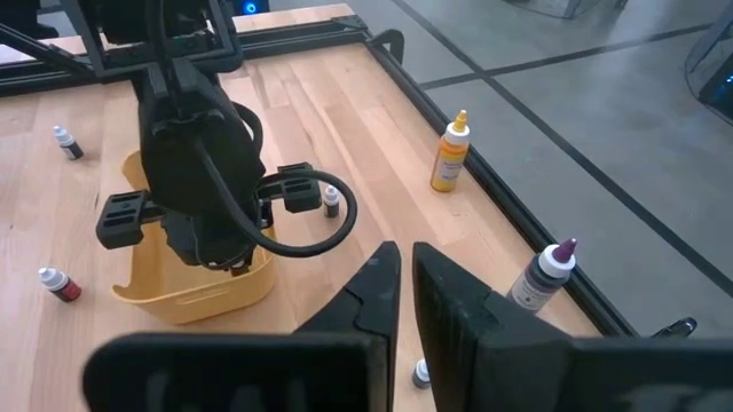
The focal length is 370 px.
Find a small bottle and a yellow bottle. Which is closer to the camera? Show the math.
Small bottle: at (545, 275), depth ≈ 33.6 cm
Yellow bottle: at (454, 141), depth ≈ 45.0 cm
Comparison: 33.6 < 45.0
Answer: small bottle
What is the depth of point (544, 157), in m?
1.802
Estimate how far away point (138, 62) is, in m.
0.212
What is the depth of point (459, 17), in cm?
288.2
